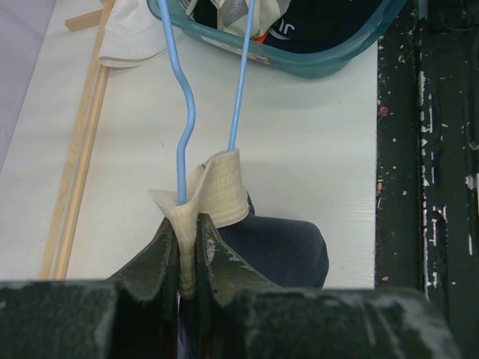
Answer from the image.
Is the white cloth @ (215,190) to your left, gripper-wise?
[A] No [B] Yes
[A]
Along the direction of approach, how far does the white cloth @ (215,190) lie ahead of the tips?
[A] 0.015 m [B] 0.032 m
[A]
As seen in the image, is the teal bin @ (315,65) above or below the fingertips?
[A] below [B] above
[B]
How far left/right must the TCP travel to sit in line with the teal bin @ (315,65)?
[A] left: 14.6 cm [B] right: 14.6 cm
[B]
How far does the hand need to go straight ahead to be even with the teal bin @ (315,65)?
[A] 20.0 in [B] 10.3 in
[B]
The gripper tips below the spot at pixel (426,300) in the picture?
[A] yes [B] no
[B]
